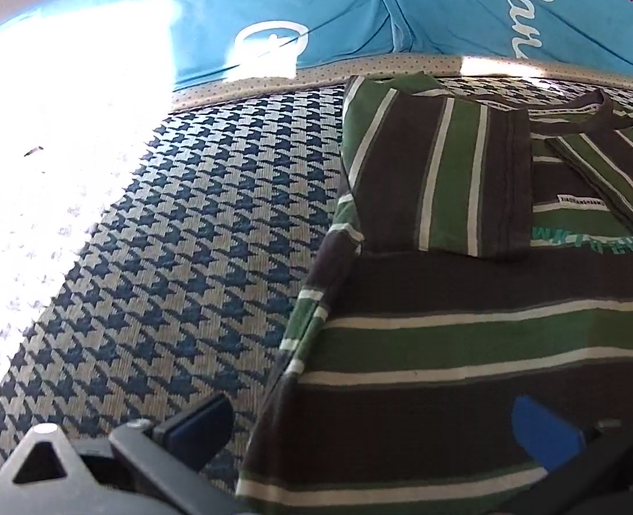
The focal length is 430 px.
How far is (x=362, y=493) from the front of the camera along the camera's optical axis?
0.15m

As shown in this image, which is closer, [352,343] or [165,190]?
[352,343]

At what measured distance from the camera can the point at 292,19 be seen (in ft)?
1.37

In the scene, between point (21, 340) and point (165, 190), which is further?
point (165, 190)

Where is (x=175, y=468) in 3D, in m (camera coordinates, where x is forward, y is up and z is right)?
(0.077, -0.041, -0.030)

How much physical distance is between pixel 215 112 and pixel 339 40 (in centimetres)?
15.3

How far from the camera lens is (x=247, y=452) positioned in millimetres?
159

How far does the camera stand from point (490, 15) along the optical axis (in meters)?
0.41

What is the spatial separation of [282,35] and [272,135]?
0.16 meters

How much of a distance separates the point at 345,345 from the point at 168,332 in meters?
0.10

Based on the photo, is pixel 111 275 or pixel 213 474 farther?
pixel 111 275

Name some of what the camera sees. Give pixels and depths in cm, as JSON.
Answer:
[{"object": "houndstooth bed cover", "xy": [177, 256], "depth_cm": 26.9}]

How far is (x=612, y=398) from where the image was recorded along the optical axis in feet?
0.51

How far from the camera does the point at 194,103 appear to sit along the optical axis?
0.42 meters

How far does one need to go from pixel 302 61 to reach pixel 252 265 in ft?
0.94

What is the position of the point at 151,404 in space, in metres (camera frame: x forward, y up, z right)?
(0.194, -0.070, -0.083)

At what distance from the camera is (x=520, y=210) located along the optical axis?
0.840 feet

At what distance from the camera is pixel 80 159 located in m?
0.38
